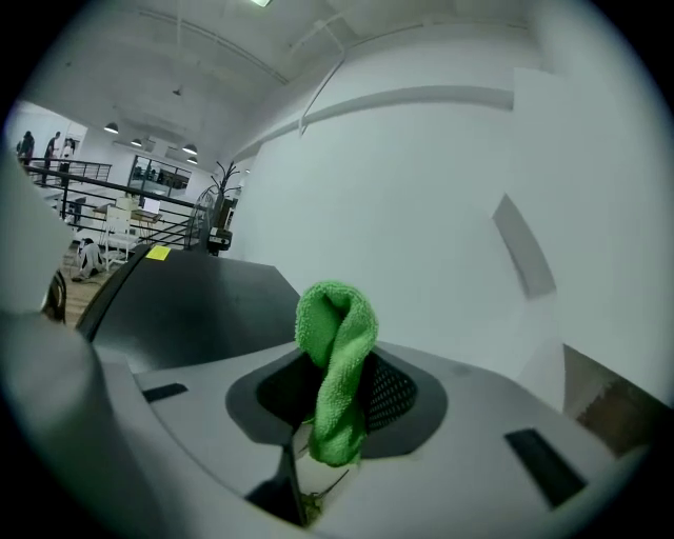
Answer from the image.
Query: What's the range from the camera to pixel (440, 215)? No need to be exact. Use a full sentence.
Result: The depth of pixel (440, 215) is 43 centimeters.
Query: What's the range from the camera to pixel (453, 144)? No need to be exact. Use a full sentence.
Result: The depth of pixel (453, 144) is 40 centimeters.
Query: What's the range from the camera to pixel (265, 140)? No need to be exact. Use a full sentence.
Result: The depth of pixel (265, 140) is 154 centimeters.
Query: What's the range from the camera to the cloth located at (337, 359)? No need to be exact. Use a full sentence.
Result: The depth of the cloth located at (337, 359) is 7 centimeters.
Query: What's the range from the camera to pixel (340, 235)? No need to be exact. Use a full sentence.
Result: The depth of pixel (340, 235) is 65 centimeters.
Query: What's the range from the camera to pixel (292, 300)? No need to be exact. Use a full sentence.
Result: The depth of pixel (292, 300) is 37 centimeters.
